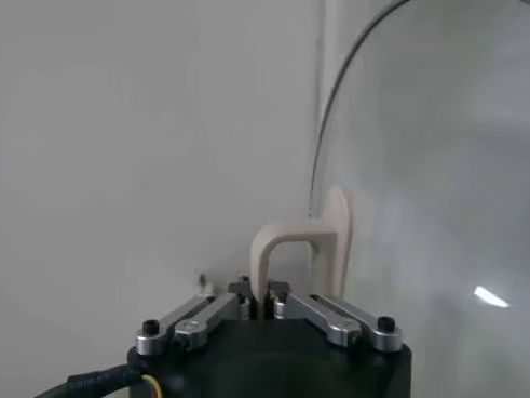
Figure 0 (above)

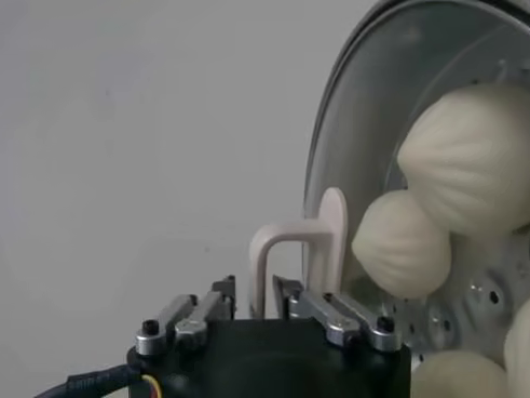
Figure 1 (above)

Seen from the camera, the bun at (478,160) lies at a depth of 7.0 inches.
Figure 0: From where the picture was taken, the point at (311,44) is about 22.1 inches away.
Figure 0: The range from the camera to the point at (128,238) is 25.4 inches.
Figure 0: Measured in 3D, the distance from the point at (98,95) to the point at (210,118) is 7.3 inches.
